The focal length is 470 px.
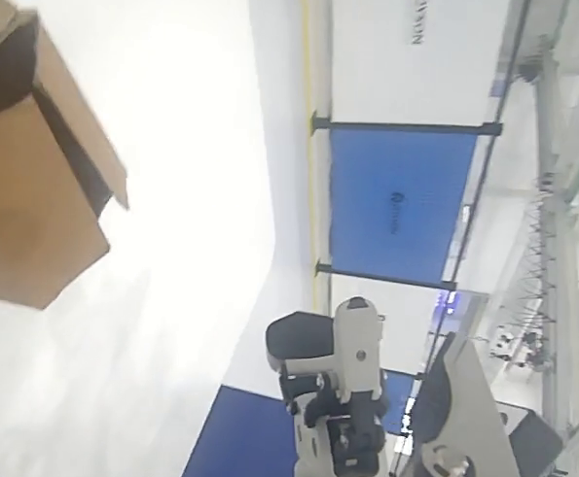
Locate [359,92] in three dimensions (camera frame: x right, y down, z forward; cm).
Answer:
(44.2, -94.4, 336.7)

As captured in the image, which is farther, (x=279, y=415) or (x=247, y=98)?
(x=279, y=415)

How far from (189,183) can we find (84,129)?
0.30m

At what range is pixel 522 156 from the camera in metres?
6.37

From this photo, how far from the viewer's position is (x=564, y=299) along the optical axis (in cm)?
670.2

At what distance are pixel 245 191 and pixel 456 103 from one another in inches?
113.25

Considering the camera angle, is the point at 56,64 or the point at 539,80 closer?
the point at 56,64

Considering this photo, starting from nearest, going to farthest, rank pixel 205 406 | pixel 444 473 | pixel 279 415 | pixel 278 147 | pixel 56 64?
pixel 444 473 → pixel 56 64 → pixel 205 406 → pixel 279 415 → pixel 278 147

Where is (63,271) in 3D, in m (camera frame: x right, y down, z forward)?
(-0.088, 0.012, 0.172)

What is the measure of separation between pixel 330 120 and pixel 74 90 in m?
3.44

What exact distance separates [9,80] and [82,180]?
0.04m

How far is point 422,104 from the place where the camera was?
327.5 centimetres

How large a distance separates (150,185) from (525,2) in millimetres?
2947

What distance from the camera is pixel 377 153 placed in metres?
3.59

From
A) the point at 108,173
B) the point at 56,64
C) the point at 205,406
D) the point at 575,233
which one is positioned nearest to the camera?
the point at 56,64

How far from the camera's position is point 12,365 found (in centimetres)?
25.6

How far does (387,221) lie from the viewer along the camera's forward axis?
3.92 m

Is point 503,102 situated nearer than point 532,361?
Yes

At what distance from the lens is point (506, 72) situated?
3.02 m

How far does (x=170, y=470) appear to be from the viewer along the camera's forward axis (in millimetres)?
506

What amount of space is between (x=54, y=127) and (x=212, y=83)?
366 millimetres

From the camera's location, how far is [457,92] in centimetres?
316.7

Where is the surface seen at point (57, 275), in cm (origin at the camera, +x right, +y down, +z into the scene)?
(-9.0, 1.3, 17.1)
